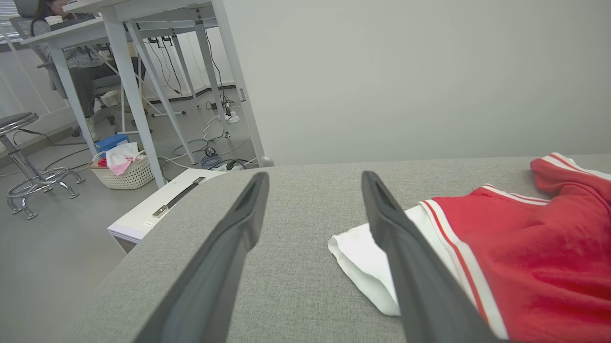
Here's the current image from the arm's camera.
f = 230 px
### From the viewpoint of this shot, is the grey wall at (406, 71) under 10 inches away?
No.

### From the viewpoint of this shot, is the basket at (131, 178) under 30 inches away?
No.

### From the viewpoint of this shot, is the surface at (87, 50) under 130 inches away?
Yes.

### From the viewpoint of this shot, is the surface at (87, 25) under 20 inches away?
No.

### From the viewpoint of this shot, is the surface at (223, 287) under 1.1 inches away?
No.

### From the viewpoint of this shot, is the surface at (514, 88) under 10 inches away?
No.

